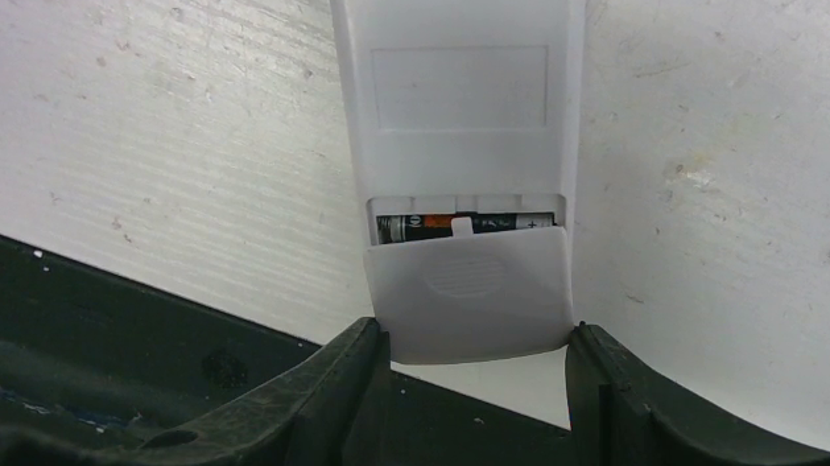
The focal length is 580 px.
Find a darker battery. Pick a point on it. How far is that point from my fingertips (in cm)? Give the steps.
Where the fingertips would meet: at (477, 329), depth ≈ 14.9 cm
Darker battery: at (421, 226), depth ≈ 14.0 cm
Ahead = object depth - fingertip depth = 14.0 - 14.9 = -0.9 cm
Right of the fingertips ≈ -1.4 cm
Down from the fingertips ≈ -2.6 cm
Distance = √(ahead² + right² + down²) = √((-0.9)² + (-1.4)² + (-2.6)²) = 3.1 cm
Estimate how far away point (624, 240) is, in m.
0.164
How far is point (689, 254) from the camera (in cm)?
16.6
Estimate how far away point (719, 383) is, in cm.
19.1
